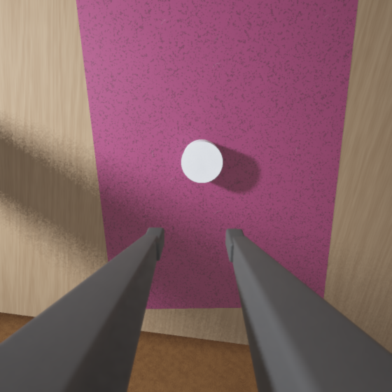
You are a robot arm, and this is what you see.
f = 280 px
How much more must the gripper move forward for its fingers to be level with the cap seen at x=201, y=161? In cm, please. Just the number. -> 14.9
